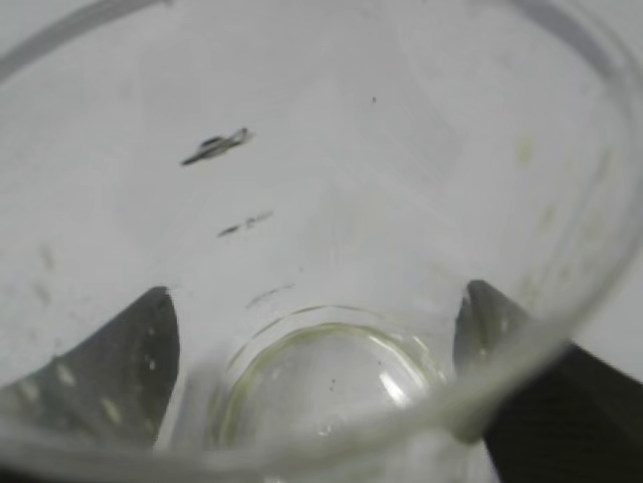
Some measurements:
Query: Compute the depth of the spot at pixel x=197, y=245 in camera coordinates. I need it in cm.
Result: 16.0 cm.
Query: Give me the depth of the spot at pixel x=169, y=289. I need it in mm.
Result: 150 mm.
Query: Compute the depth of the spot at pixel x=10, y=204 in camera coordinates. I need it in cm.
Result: 17.9 cm.
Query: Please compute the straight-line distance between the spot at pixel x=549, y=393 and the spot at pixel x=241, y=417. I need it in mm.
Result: 73 mm.
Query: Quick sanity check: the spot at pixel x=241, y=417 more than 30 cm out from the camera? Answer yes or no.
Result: No.
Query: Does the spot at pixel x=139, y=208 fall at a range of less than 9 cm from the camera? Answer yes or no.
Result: No.
